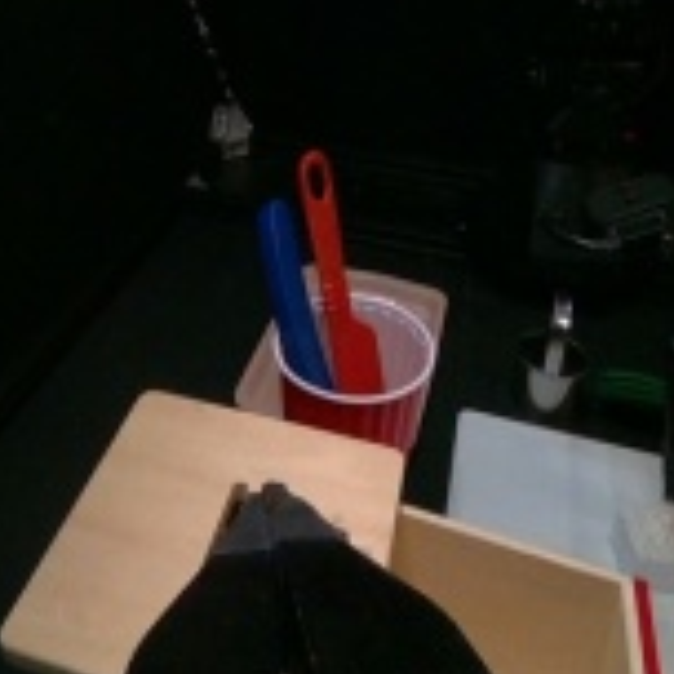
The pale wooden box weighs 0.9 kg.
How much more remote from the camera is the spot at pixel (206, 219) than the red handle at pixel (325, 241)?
Depth difference is 376 millimeters.

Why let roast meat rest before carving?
Resting helps the meat keep its juices when it is cut.

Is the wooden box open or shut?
It is open.

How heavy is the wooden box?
0.9 kg

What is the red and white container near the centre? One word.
Cup

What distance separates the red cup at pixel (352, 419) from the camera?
Roughly 410 millimeters.

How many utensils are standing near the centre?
There are two utensils.

